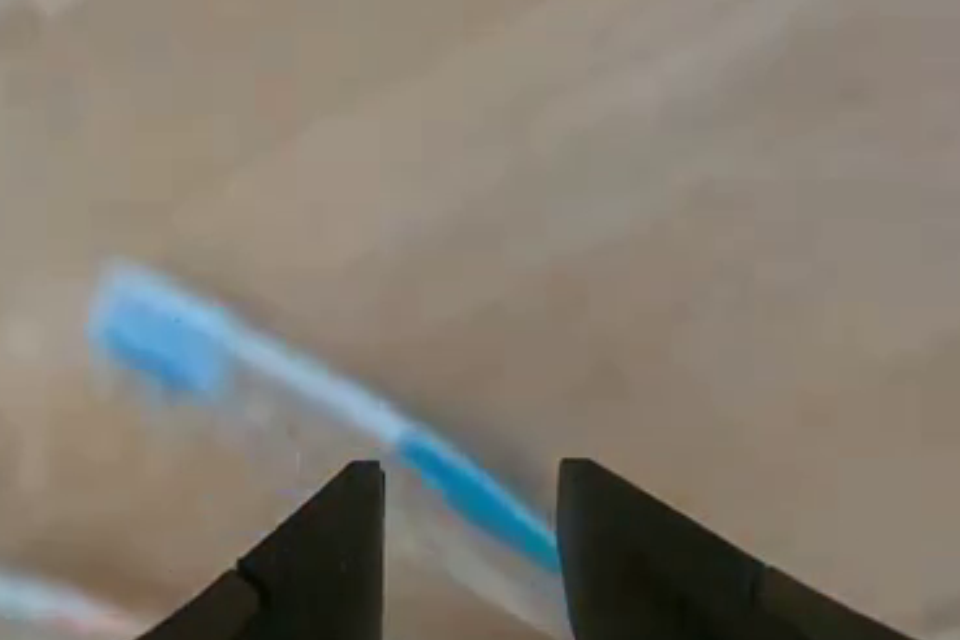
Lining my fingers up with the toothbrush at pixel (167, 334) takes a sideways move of 0.06 meters left.
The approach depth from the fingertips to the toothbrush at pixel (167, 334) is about 0.07 meters.
